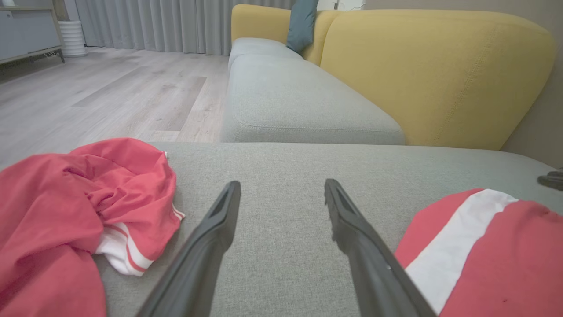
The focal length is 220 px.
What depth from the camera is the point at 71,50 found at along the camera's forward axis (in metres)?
2.28

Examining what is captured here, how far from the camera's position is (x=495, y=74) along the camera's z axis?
520mm

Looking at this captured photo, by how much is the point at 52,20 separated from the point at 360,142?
3028 mm

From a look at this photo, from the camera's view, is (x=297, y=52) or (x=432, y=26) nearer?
(x=432, y=26)

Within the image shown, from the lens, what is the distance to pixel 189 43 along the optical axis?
3145mm

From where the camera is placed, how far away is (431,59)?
63.0 cm

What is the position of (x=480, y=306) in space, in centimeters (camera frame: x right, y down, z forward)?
(15.3, 10.6, 15.5)

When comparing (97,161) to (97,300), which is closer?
(97,300)

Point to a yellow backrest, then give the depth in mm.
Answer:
(440, 75), 600 mm

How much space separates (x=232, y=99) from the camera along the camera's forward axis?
2.376 feet

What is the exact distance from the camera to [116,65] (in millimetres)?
2202

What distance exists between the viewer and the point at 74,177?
7.98 inches

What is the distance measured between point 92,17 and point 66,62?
1.19 metres

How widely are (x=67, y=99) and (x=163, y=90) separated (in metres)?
0.61

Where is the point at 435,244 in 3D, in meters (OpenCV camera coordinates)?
(0.149, 0.074, 0.204)

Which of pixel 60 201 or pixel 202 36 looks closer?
pixel 60 201

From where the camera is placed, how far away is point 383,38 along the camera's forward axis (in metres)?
0.85

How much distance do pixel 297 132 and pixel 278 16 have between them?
2413 mm
